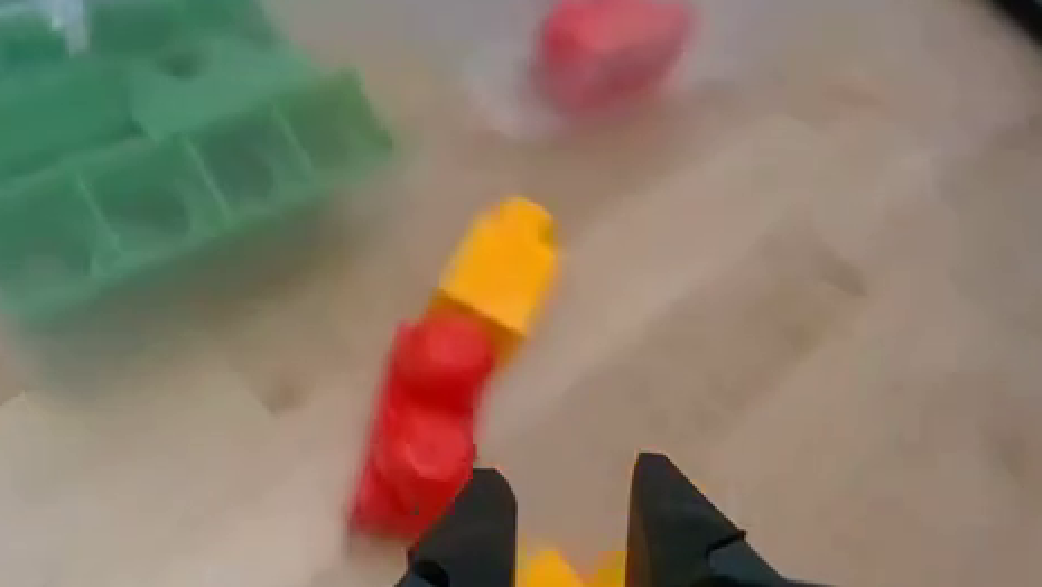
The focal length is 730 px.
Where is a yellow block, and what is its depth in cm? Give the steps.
Pixel: (500, 272)
Edge pixels: (462, 242), (545, 295)
Size in pixels = sqrt((545 - 462)**2 + (295 - 242)**2) = 98 px
Physical size ~ 3.2 cm
Depth = focal length * physical size / size in pixels = 730 * 3.2 / 98 = 23.8 cm
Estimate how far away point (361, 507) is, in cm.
21.1
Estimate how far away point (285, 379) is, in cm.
23.2
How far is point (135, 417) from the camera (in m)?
0.215
